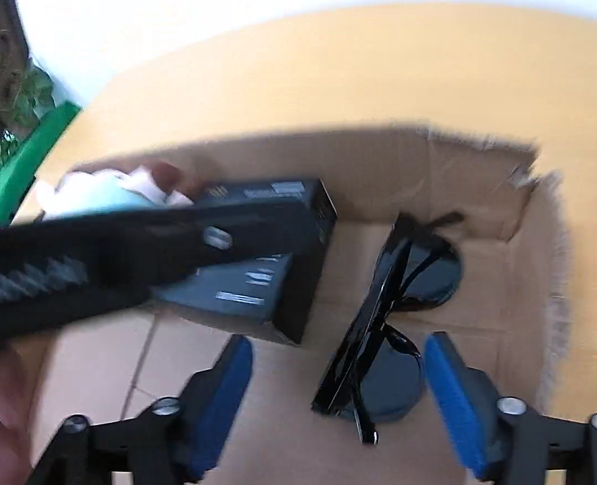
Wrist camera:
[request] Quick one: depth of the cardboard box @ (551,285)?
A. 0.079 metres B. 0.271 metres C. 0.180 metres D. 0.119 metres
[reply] D. 0.119 metres
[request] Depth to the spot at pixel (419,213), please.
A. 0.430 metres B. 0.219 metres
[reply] B. 0.219 metres
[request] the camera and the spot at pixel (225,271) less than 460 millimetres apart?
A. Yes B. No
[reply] A. Yes
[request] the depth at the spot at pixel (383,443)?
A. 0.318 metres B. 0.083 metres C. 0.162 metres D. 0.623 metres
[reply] C. 0.162 metres
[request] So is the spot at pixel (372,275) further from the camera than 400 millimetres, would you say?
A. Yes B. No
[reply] B. No
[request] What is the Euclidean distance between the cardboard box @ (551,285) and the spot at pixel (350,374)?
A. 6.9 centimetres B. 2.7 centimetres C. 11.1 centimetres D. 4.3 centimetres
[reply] C. 11.1 centimetres
